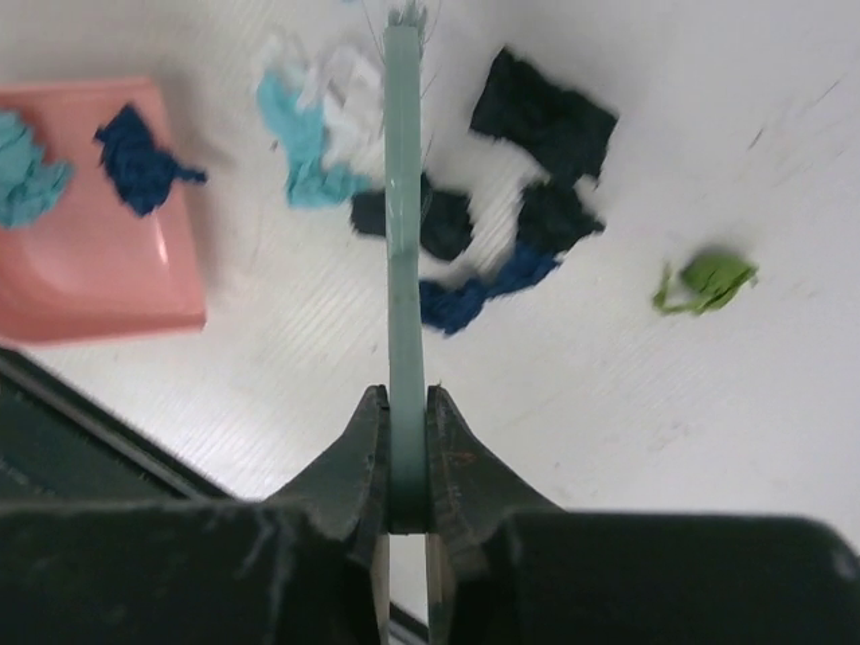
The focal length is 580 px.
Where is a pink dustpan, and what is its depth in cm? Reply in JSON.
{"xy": [85, 276], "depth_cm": 37.6}
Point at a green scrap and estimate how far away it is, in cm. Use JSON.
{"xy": [714, 276], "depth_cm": 33.3}
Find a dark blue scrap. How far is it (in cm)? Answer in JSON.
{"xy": [144, 168], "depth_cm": 31.6}
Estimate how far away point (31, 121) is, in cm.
33.1
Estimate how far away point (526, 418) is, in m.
0.402
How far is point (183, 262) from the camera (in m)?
0.371
